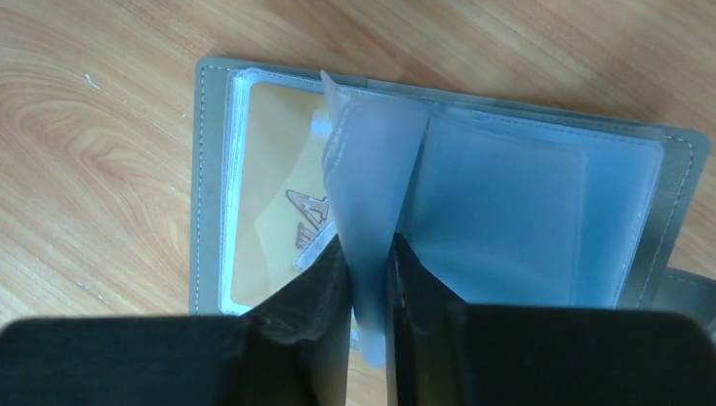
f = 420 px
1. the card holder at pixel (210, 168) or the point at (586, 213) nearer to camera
the point at (586, 213)
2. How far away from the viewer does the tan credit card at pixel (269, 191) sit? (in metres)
0.153 m
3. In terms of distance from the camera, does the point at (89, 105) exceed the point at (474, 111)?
yes
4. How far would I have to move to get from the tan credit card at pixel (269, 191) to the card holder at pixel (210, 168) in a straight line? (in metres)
0.025 m
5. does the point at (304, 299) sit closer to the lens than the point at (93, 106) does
yes
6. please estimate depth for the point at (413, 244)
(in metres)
0.145 m
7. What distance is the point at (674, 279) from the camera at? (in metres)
0.142 m
